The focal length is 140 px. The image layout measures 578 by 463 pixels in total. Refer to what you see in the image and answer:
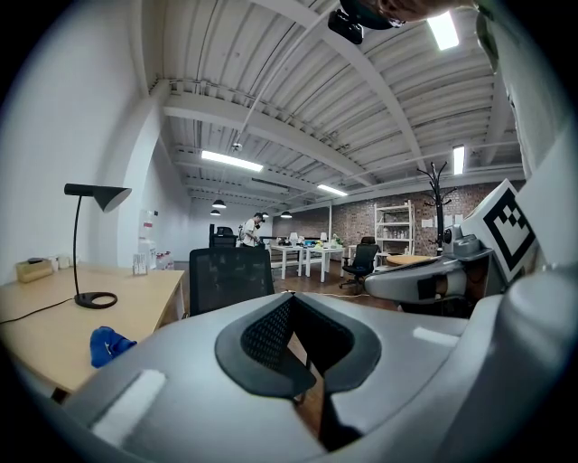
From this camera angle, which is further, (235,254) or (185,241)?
(185,241)

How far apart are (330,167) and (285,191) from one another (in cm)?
193.2

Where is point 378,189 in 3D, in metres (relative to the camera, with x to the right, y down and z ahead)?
(3.020, -1.298, 4.044)

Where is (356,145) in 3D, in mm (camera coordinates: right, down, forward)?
(1428, -1773, 2488)

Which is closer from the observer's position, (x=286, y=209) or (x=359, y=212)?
(x=359, y=212)

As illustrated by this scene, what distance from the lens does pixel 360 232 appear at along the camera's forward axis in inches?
181.27

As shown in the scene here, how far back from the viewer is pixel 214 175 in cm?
412.6

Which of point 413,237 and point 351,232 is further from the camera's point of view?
point 351,232

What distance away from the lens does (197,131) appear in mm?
2030

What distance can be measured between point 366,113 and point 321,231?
4.76 meters

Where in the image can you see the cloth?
[109, 345]

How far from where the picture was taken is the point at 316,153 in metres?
2.46

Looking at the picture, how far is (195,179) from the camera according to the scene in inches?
162.92

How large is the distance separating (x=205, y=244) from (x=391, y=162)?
22.105 ft

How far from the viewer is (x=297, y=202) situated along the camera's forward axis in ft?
19.56

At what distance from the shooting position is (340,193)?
13.646 feet

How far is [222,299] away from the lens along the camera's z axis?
0.66 metres

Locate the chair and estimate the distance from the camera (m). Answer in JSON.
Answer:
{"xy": [230, 278], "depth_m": 0.727}

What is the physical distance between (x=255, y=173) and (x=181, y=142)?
6.911 feet
